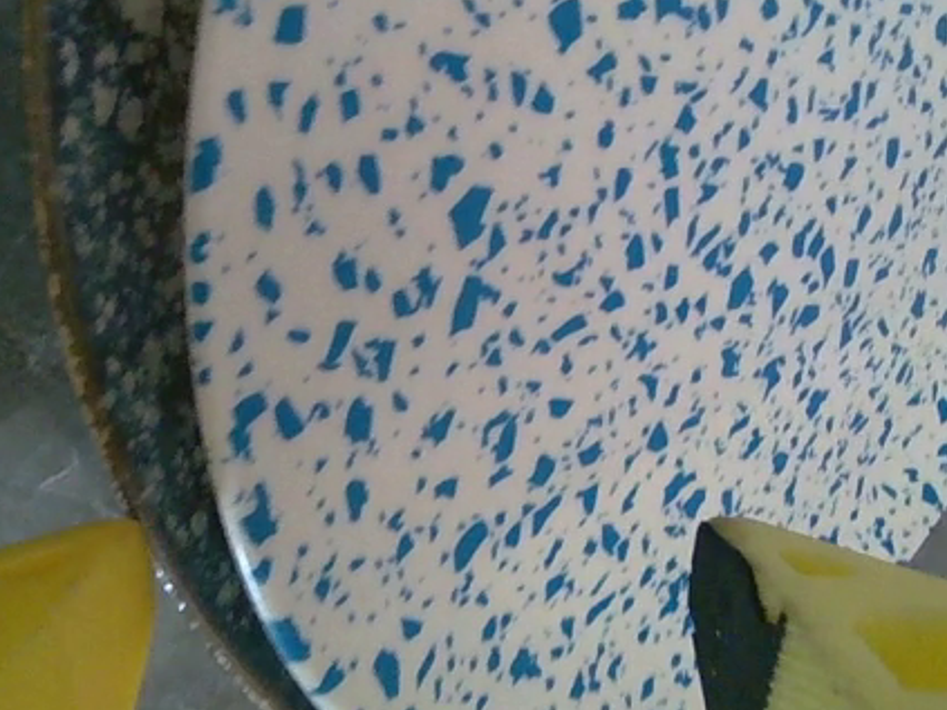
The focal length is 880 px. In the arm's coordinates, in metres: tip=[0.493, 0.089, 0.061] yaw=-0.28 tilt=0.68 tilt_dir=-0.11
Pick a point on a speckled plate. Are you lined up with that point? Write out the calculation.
Speckled plate: at (666, 54)
Spot straight below the gripper: (343, 503)
Gap right in the picture ≈ 0.057 m
Gap up in the picture ≈ 0.047 m
Picture right, in the arm's axes = (cos(yaw), sin(yaw)) = (cos(-0.28), sin(-0.28)) = (0.961, -0.276)
Picture up, in the arm's axes = (-sin(yaw), cos(yaw)) = (0.276, 0.961)
Move = gap right × picture right + gap up × picture up = 0.057 × (0.961, -0.276) + 0.047 × (0.276, 0.961) = (0.068, 0.029) m
Goal = tip + move = (0.493, 0.089) + (0.068, 0.029) = (0.561, 0.118) m
Distance to move = √(0.068² + 0.029²) = 0.074 m
Lined up (within 0.02 m)? 0.074 ≥ 0.02, so no
